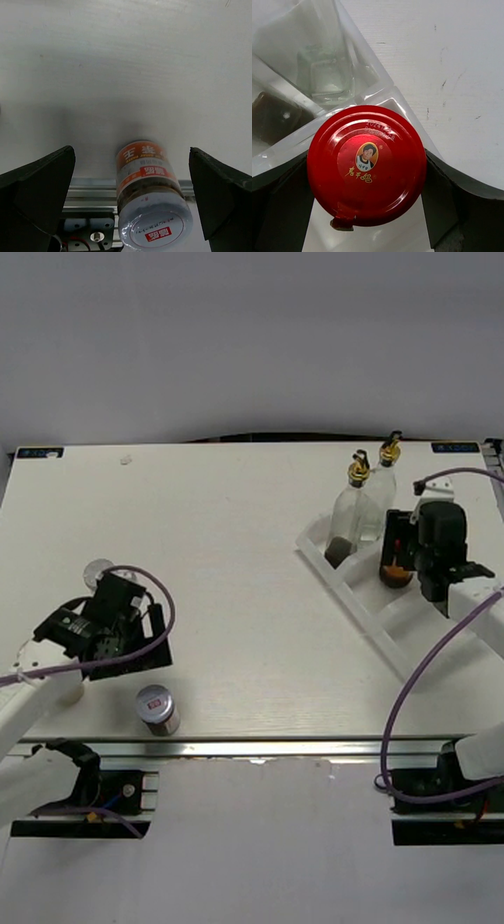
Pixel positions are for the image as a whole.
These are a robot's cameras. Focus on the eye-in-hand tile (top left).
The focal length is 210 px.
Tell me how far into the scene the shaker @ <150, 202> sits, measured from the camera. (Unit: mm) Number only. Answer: 154
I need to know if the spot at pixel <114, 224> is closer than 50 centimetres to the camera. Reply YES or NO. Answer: YES.
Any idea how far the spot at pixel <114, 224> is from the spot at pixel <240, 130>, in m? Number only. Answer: 0.207
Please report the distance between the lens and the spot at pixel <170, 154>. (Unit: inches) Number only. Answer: 9.7
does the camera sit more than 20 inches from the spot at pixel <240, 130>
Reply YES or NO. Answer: NO.
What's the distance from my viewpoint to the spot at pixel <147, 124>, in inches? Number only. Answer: 8.9
